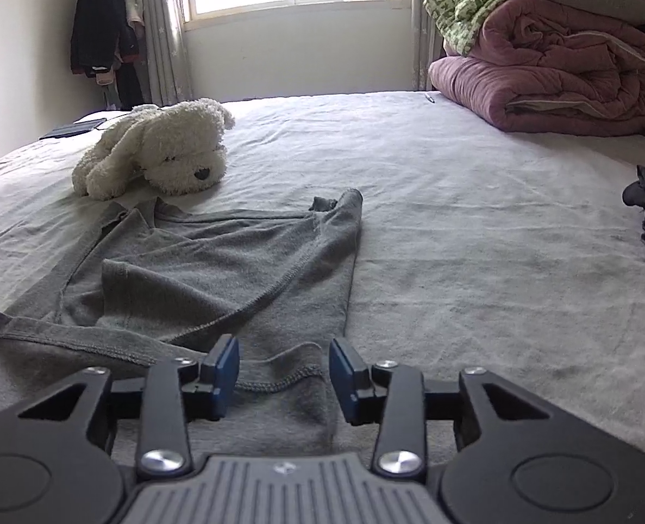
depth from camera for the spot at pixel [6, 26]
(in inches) about 53.6 inches
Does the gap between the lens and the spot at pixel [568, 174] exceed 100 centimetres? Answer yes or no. no
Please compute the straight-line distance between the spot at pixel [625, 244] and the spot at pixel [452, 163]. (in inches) about 11.0 inches
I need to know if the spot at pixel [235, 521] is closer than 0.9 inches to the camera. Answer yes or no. no
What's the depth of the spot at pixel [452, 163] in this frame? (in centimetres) about 53.2 centimetres
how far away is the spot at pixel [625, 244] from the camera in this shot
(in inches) about 11.9 inches
